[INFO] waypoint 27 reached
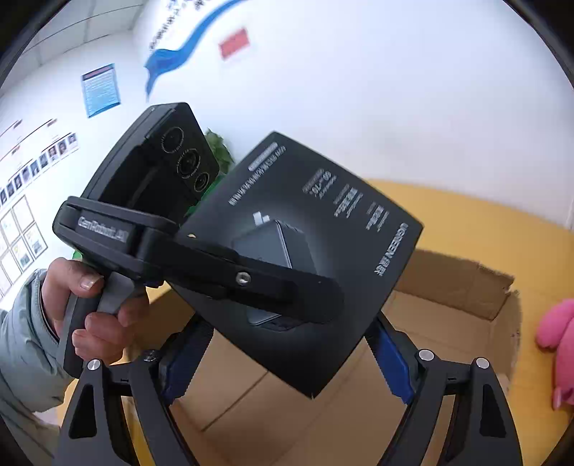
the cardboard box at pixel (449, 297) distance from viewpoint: 10 in
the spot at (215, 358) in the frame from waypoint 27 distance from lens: 11 in
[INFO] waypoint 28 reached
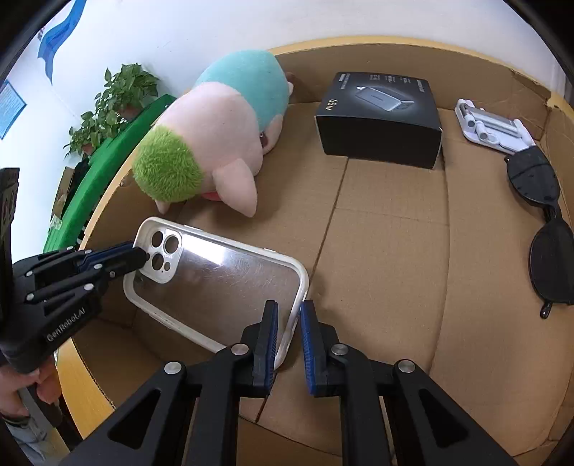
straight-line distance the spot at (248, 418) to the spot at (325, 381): 4 in
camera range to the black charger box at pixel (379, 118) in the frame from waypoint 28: 5 in
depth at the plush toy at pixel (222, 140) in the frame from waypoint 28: 5 in
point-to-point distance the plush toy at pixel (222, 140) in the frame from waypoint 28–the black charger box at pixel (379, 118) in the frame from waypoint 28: 4 in
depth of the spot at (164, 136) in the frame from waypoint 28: 4 in
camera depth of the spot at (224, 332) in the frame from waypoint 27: 4 in
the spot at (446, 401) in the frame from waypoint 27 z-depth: 6 in
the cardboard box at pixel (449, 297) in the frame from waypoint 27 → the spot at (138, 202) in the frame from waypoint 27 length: 15 in
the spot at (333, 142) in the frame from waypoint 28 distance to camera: 6 in
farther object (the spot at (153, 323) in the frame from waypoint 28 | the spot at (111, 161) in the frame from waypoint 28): the spot at (111, 161) in the frame from waypoint 28
